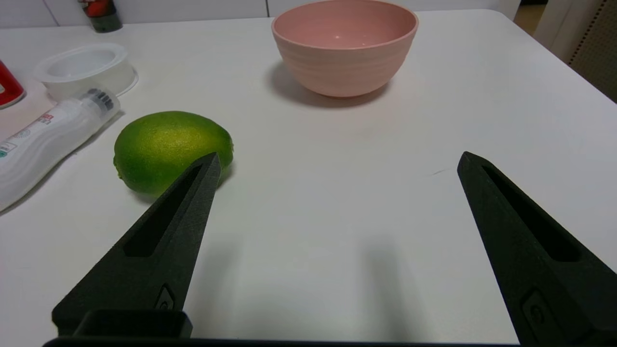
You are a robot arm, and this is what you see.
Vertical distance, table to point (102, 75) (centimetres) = 2.9
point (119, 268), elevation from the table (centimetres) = 12.4
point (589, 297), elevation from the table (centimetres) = 12.3
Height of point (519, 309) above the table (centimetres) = 10.4
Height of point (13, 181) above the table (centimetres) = 2.1
